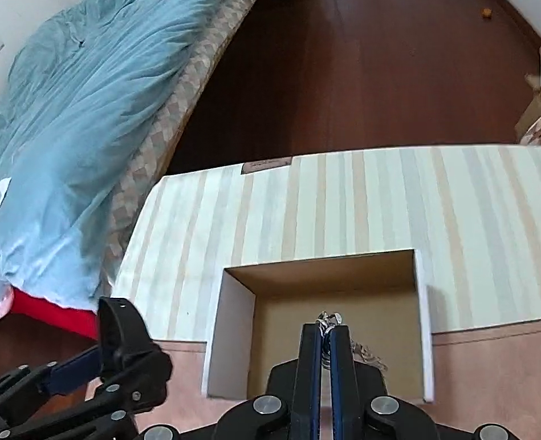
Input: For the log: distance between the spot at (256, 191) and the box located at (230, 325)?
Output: My estimate is 195 mm.
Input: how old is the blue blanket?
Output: i can't tell its age from a photo.
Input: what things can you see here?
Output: a blue blanket, an open box, a striped cloth, a black gripper
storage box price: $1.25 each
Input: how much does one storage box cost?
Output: $1.25
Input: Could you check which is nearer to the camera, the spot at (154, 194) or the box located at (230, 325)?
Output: The box located at (230, 325) is the nearer one.
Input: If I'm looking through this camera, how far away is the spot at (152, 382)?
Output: Looks like 171 mm.
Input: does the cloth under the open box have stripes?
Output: yes, it has pale stripes.
